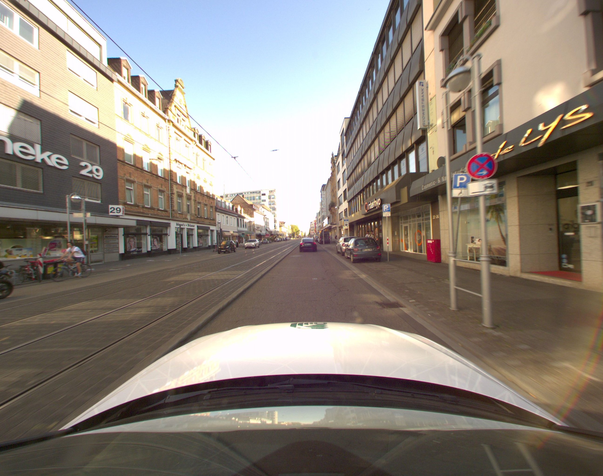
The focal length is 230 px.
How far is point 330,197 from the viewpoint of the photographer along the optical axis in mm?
59449

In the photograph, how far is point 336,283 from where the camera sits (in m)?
7.54

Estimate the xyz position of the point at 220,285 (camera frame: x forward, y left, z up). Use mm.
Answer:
(7409, 2787, -1592)

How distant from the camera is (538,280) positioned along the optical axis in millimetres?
6146

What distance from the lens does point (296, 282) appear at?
7.86 metres

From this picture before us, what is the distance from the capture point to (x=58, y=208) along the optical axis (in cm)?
1514

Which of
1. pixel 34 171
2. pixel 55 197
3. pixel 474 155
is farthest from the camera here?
pixel 55 197

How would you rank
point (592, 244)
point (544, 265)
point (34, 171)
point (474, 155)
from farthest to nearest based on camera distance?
1. point (34, 171)
2. point (544, 265)
3. point (592, 244)
4. point (474, 155)

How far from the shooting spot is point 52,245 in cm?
1502

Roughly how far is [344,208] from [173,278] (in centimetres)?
3244

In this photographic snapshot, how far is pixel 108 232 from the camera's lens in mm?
18887

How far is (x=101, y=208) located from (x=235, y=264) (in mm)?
14046

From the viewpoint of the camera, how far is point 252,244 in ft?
123

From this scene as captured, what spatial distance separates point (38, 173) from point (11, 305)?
13.6 metres

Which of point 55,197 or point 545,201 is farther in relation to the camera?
point 55,197

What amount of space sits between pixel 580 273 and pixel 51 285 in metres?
17.9

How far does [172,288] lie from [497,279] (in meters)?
9.79

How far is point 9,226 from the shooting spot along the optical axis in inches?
592

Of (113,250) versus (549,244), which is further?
(113,250)

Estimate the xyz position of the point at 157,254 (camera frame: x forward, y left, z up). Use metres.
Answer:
(24.90, 16.40, -1.96)

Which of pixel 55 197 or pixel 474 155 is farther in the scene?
pixel 55 197

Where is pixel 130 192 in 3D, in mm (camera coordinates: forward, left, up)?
(21934, 17076, 4214)

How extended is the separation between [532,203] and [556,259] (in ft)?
5.89
